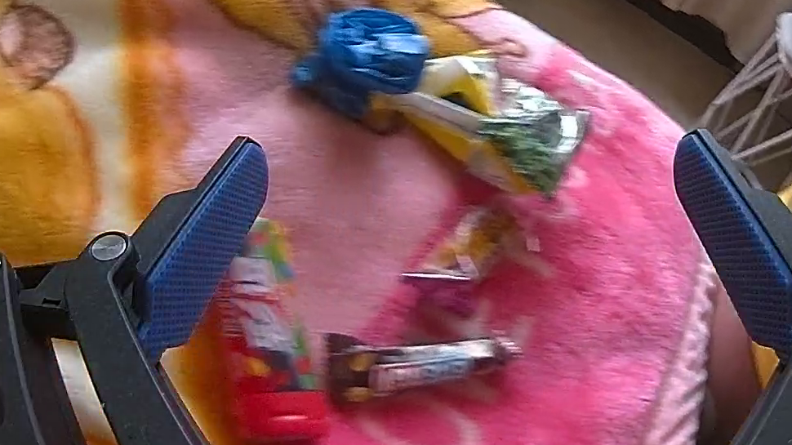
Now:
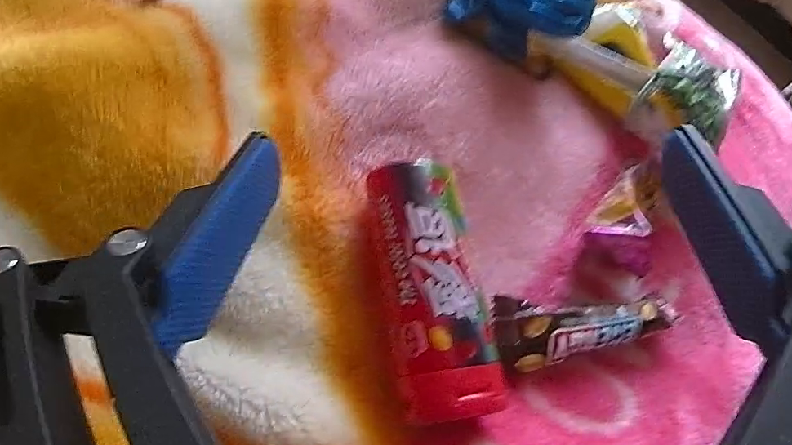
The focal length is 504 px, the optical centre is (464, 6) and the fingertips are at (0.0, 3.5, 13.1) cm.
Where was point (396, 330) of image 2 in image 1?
[229, 360]
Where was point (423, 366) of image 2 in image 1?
[244, 390]
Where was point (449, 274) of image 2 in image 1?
[267, 313]
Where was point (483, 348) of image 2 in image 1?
[297, 377]
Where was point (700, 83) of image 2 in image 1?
[534, 129]
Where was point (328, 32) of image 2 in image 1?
[184, 104]
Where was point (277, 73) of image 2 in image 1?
[139, 144]
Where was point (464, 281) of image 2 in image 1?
[281, 319]
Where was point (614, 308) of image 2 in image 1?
[440, 346]
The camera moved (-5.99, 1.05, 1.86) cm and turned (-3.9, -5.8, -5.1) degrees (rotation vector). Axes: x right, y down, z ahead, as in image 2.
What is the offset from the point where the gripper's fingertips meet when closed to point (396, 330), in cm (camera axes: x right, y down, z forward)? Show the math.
Same point in image 1: (229, 360)
Lens distortion: too large to triangulate
Estimated depth ≈ 12.9 cm
Right of the camera ≈ -2.1 cm
Down from the camera ≈ 9.8 cm
From the fingertips = (right, down, depth) − fingertips = (-2.1, 9.8, 12.9) − (0.0, 3.5, 13.1) = (-2.1, 6.3, -0.2) cm
Between the fingers? no
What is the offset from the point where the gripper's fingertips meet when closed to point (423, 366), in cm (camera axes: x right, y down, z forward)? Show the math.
Same point in image 1: (244, 390)
Lens distortion: too large to triangulate
Estimated depth ≈ 11.7 cm
Right of the camera ≈ -1.2 cm
Down from the camera ≈ 10.3 cm
From the fingertips = (right, down, depth) − fingertips = (-1.2, 10.3, 11.7) − (0.0, 3.5, 13.1) = (-1.2, 6.8, -1.4) cm
Between the fingers? no
